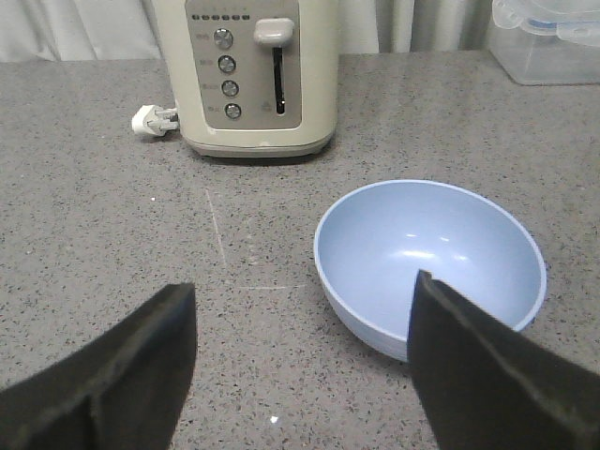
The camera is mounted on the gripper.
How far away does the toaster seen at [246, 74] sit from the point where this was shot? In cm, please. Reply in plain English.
About 36.6 centimetres.
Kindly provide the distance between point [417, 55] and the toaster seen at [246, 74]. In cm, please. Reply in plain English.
About 32.8 centimetres.
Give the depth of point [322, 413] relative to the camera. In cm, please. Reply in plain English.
Approximately 26.0 centimetres.
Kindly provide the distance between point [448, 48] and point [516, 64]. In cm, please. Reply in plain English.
I'd say 11.3 centimetres.
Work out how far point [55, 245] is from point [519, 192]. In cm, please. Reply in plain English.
Just about 38.4 centimetres.
